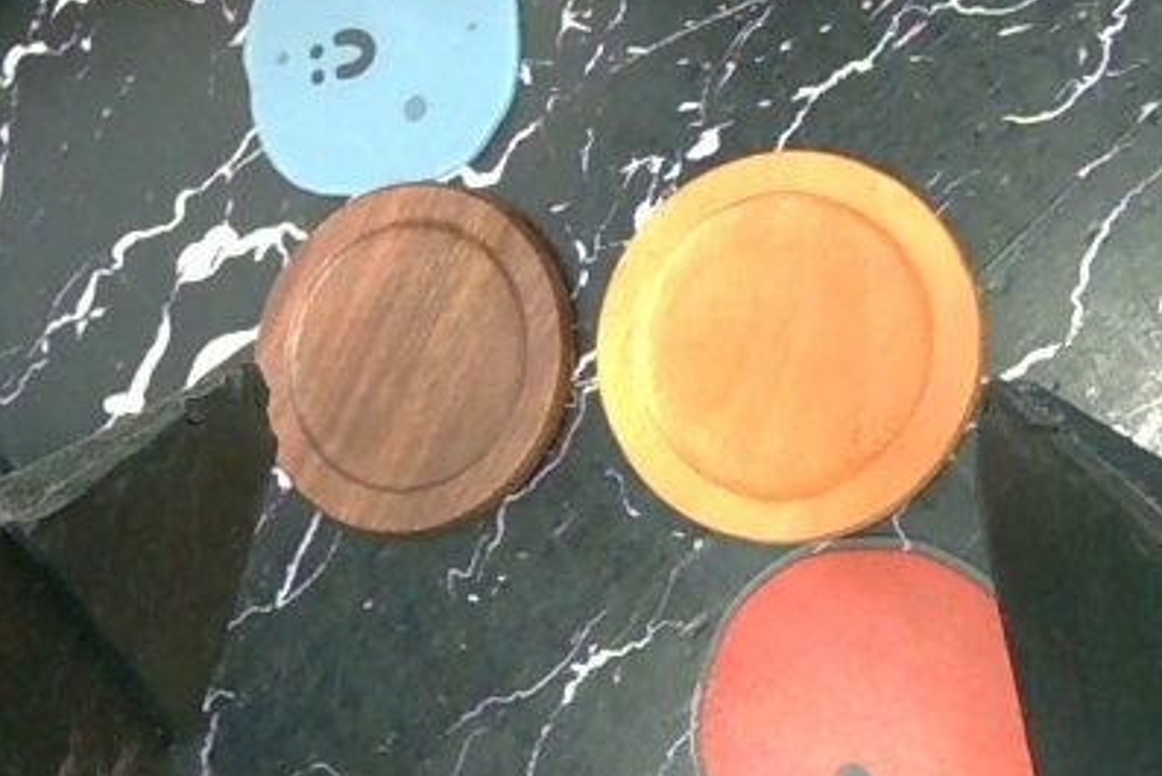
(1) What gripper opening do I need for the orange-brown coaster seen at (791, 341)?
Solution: 8.9 centimeters
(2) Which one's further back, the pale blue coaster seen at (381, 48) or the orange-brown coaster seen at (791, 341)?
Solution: The pale blue coaster
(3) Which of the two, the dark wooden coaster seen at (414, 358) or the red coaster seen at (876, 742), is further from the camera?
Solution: The dark wooden coaster
